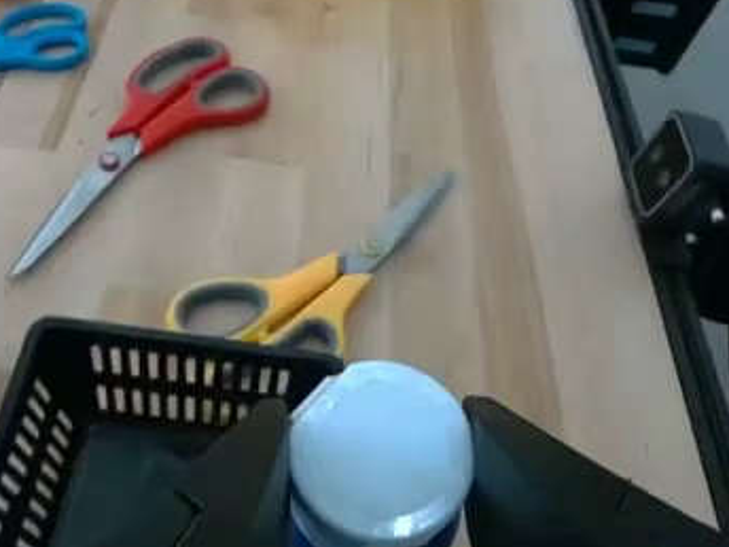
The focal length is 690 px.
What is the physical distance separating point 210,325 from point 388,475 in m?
0.227

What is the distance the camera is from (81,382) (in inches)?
9.75

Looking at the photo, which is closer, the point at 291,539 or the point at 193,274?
the point at 291,539

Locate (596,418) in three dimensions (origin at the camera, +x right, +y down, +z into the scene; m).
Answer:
(0.104, 0.066, 0.315)

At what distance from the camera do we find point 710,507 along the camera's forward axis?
0.978 feet

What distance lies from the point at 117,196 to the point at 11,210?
0.051m

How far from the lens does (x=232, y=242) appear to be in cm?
33.7

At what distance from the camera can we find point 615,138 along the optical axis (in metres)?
0.440

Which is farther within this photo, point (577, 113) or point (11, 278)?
point (577, 113)

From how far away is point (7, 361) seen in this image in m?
0.277

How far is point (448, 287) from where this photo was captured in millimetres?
344

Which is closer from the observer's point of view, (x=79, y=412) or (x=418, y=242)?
(x=79, y=412)

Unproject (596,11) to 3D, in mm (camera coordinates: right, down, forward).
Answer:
(169, -192, 525)

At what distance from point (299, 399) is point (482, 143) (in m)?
0.225

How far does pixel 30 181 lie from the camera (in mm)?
336

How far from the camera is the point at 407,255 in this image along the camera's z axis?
35.2 centimetres

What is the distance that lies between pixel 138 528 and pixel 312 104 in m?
0.367
